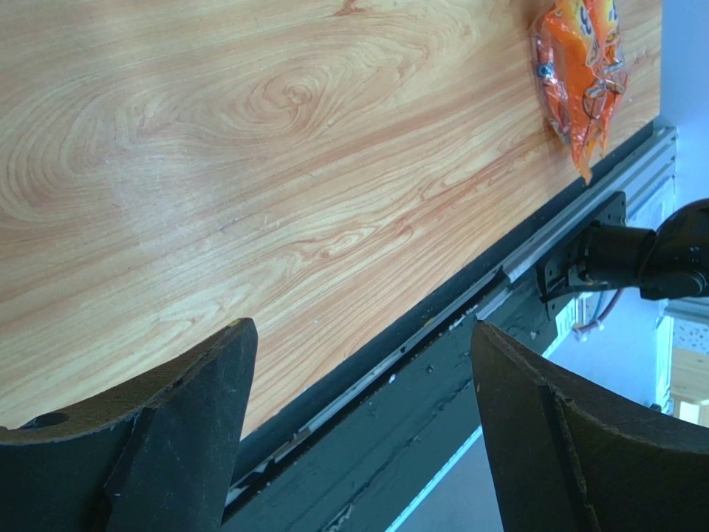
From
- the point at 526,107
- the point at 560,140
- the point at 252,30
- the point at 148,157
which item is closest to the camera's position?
the point at 148,157

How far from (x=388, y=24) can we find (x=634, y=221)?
0.484m

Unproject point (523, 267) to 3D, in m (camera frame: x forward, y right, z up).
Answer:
(0.452, 0.160, -0.002)

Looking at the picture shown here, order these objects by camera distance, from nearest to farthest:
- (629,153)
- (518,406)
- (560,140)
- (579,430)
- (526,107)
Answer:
(579,430) → (518,406) → (526,107) → (560,140) → (629,153)

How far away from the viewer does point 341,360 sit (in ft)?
1.031

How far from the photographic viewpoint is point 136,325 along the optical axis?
0.737 ft

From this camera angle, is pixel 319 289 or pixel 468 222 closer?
pixel 319 289

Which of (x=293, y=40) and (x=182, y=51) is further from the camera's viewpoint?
(x=293, y=40)

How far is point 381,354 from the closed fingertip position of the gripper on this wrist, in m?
0.214

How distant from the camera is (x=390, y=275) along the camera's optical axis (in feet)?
1.097

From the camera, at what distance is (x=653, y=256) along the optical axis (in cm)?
44.6

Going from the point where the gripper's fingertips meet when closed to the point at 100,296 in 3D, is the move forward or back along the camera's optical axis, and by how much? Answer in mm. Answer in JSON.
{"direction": "forward", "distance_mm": 64}

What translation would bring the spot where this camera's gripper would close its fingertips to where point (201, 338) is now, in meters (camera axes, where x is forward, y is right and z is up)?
(0.099, -0.082, -0.017)

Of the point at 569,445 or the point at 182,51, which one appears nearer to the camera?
the point at 569,445

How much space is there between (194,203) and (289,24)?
10.6 cm

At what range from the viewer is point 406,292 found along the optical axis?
348 mm

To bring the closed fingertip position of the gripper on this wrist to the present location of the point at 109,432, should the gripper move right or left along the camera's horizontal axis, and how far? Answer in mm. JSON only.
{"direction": "left", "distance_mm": 37}

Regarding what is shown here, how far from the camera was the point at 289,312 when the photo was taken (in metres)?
0.282

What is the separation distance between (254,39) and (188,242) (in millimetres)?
106

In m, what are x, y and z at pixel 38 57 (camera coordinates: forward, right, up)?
(0.184, -0.120, 0.079)

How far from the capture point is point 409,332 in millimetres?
374

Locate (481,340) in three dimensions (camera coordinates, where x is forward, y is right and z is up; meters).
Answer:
(0.133, 0.035, -0.021)

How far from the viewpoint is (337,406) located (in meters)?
0.334

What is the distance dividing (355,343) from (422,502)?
175 millimetres

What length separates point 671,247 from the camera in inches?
16.92

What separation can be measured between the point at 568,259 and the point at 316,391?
0.316 m

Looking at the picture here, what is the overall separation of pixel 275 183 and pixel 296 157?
0.064 ft
